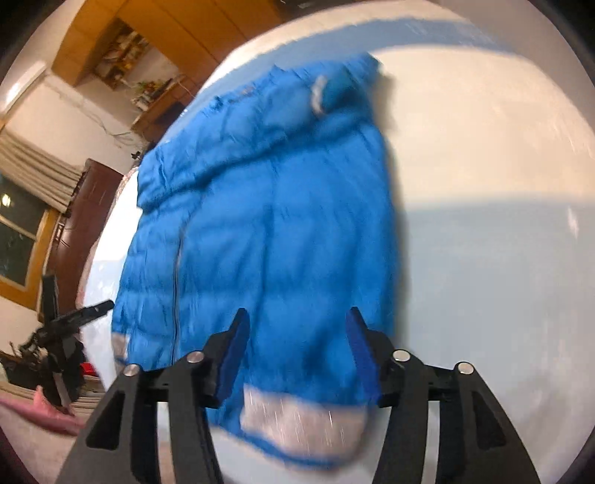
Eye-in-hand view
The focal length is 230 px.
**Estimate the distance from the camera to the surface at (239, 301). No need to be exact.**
0.19 meters

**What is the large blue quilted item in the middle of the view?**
A puffer jacket

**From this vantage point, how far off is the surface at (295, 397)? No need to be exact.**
0.13 meters

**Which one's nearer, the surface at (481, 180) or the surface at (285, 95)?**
the surface at (481, 180)

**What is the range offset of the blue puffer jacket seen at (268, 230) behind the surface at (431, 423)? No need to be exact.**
0.09 meters

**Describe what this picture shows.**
A black two-fingered gripper with blue tips reaches toward a partly folded blue puffer jacket on a pale striped surface, with wooden cabinets and a window in the background.

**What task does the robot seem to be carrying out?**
Folding a jacket

